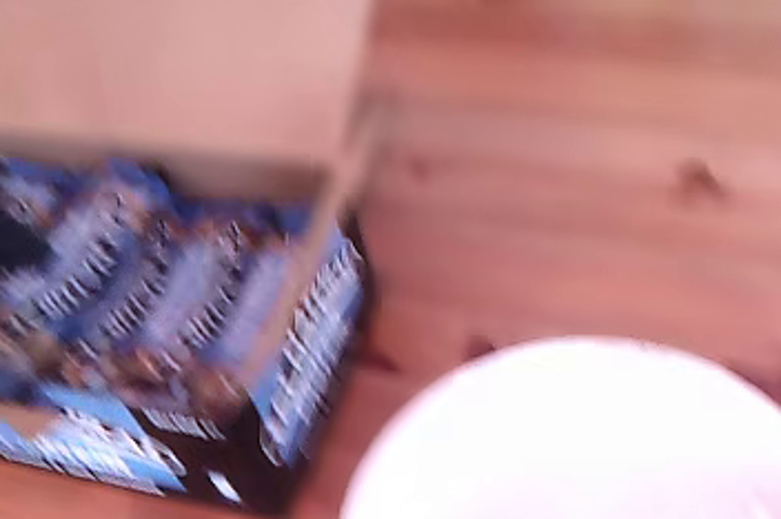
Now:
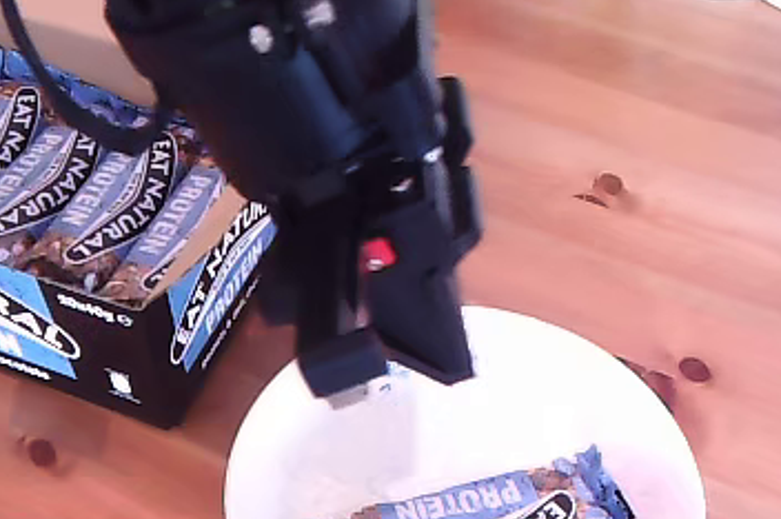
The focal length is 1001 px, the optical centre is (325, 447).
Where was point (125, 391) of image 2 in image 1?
[227, 492]
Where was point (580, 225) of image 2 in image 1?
[670, 227]
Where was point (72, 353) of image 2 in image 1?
[172, 464]
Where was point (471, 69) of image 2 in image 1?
[532, 84]
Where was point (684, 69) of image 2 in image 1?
[761, 34]
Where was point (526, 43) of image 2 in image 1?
[586, 43]
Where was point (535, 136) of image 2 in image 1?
[610, 142]
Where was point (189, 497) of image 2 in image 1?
out of view
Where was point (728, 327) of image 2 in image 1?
out of view
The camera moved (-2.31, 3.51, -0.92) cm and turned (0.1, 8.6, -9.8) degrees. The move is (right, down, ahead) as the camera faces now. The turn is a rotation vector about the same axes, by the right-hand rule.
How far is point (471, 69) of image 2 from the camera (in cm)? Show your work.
Same point in image 1: (532, 84)
Lens distortion: small
With the camera's turn undone = (532, 84) rotated by (-0.1, -8.6, 9.8) degrees = (436, 121)
Disparity in y = 121 - 69 = 52 px
Pixels from centre = 121 - 447 = -326 px
Depth = (focal length * move down - pixels from centre * move ahead) / disparity = (1001 * 3.51 - (-326) * (-0.92)) / 52 = (3513.51 - 299.92) / 52 = 3213.59 / 52 = 61.8 cm
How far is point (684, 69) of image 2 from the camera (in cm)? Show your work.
Same point in image 1: (761, 34)
Lens distortion: small
With the camera's turn undone = (761, 34) rotated by (-0.1, -8.6, 9.8) degrees = (651, 122)
Disparity in y = 122 - 69 = 53 px
Pixels from centre = 122 - 447 = -325 px
Depth = (focal length * move down - pixels from centre * move ahead) / disparity = (1001 * 3.51 - (-325) * (-0.92)) / 53 = (3513.51 - 299) / 53 = 3214.51 / 53 = 60.7 cm
